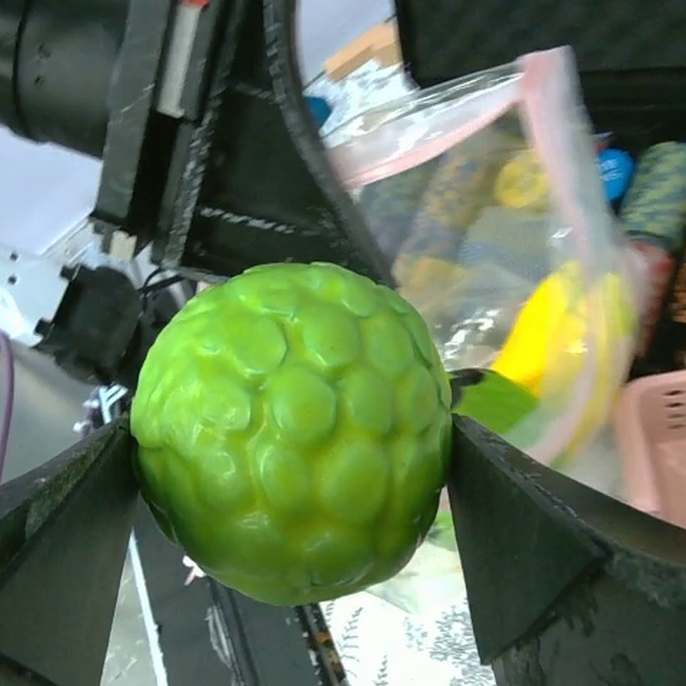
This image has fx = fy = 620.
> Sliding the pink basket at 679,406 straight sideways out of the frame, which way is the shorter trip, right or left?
right
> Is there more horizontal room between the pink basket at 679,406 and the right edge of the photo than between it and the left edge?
no
